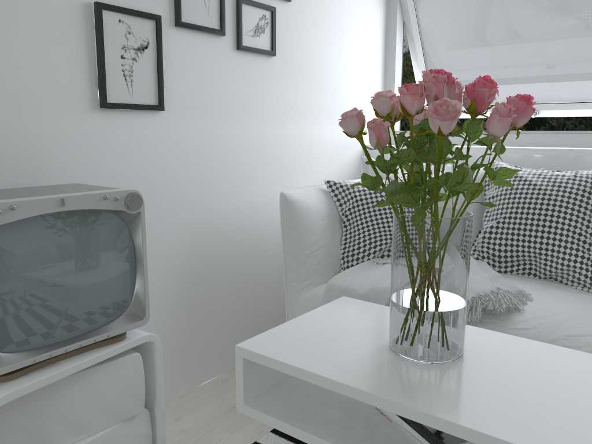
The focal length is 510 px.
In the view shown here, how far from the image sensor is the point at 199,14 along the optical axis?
1.81 metres

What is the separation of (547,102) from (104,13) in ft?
7.49

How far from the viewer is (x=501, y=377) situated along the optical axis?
1.01m

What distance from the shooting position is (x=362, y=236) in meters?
2.03

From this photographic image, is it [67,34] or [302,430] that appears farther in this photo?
[67,34]

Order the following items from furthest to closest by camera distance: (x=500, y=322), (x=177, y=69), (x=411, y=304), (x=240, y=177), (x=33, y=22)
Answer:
(x=240, y=177) > (x=177, y=69) > (x=500, y=322) > (x=33, y=22) > (x=411, y=304)

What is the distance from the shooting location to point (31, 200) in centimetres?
105

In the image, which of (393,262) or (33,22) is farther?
(33,22)

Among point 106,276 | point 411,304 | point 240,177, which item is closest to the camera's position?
point 411,304

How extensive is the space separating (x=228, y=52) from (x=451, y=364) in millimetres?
1421

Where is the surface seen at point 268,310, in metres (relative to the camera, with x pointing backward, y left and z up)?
(-2.31, 0.12, -0.40)

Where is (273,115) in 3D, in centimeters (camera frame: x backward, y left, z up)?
(-220, 10, 45)

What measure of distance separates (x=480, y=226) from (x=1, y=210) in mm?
1761

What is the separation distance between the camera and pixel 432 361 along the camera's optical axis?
106 centimetres

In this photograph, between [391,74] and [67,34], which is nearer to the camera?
[67,34]

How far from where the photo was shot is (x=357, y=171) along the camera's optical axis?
9.16 ft

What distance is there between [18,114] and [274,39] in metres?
1.10

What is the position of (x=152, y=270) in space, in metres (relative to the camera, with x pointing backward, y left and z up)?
(-1.78, 0.50, -0.17)

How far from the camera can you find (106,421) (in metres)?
1.25

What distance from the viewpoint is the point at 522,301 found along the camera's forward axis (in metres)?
1.61

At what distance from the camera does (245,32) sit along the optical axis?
2.00 m

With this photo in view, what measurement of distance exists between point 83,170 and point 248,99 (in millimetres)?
769

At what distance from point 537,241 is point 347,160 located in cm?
110
